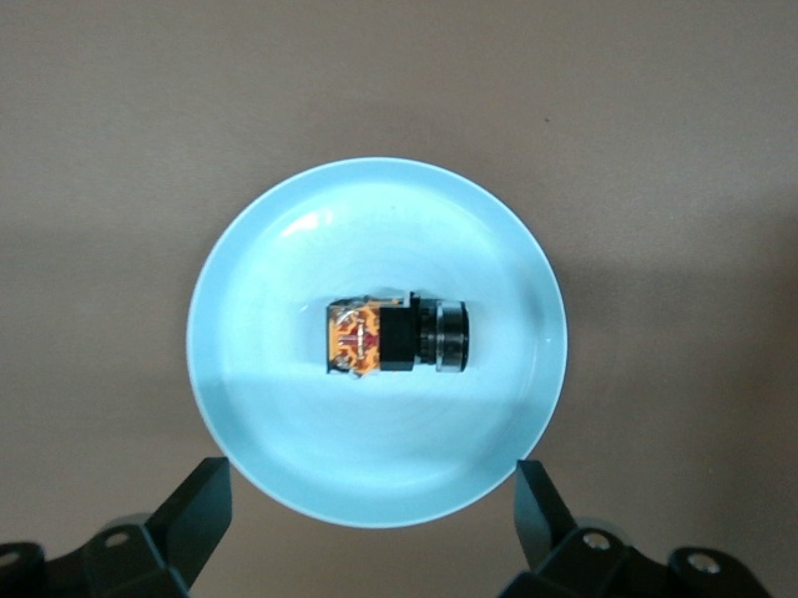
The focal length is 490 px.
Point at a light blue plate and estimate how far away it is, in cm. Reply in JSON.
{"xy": [387, 449], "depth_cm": 25.7}
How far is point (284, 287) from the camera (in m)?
0.24
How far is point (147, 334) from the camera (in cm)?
25.2
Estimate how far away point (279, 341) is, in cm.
24.6
